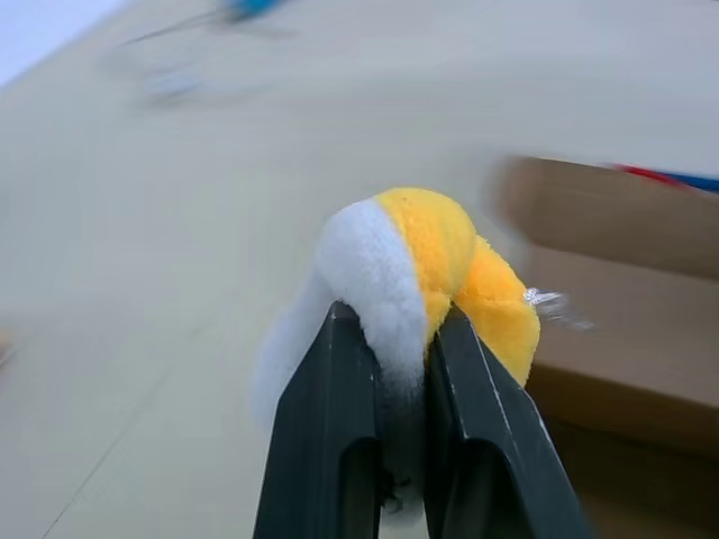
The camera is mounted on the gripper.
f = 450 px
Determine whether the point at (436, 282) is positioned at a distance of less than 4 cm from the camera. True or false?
False

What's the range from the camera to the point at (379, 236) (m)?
0.079

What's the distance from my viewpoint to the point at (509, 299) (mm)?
94

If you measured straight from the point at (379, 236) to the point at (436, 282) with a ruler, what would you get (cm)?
1.3

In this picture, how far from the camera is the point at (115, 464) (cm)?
25.3

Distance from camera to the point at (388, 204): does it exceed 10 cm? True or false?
False

